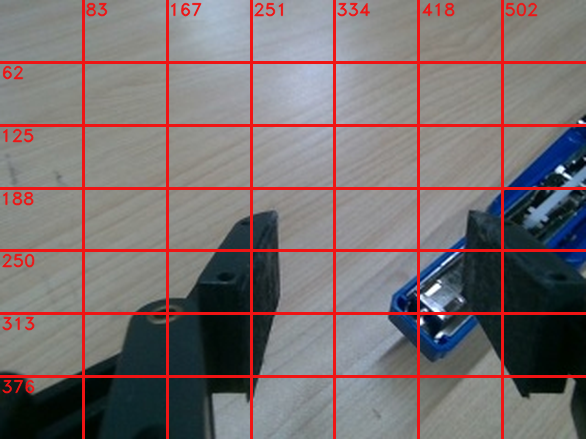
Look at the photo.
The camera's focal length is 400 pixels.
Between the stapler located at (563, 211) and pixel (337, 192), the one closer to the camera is the stapler located at (563, 211).
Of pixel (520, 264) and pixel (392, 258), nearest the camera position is pixel (520, 264).
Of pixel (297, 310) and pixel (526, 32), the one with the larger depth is pixel (526, 32).
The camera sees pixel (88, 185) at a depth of 22.9 centimetres.
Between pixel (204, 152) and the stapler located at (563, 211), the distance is 18.8 centimetres.
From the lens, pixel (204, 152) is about 24.0 centimetres away.
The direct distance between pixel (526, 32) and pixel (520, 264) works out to 31.3 centimetres.
